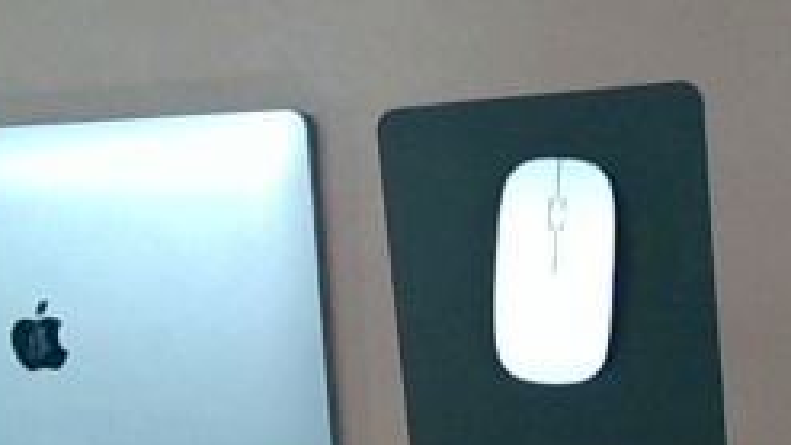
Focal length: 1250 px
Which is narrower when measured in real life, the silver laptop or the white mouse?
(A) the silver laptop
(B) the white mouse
B
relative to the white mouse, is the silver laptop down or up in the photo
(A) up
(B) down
B
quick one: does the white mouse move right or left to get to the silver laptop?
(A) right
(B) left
B
